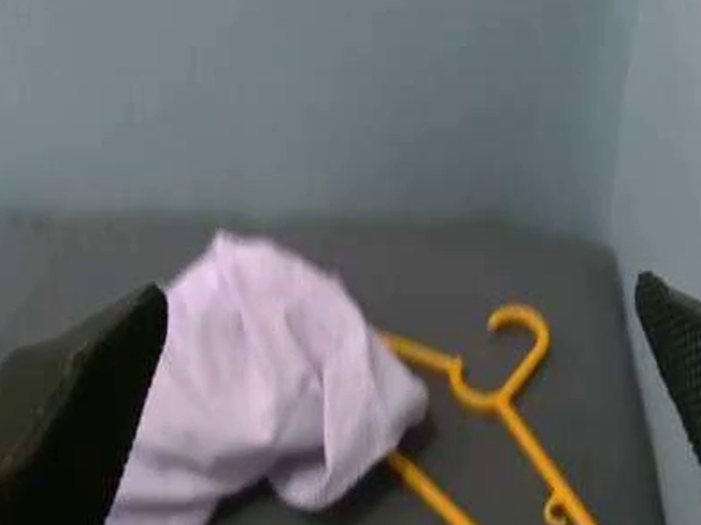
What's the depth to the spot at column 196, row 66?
30.8in
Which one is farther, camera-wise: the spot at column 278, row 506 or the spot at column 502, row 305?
the spot at column 502, row 305
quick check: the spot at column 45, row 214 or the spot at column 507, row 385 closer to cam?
the spot at column 507, row 385
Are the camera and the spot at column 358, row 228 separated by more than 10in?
yep
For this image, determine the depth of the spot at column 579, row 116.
27.0in
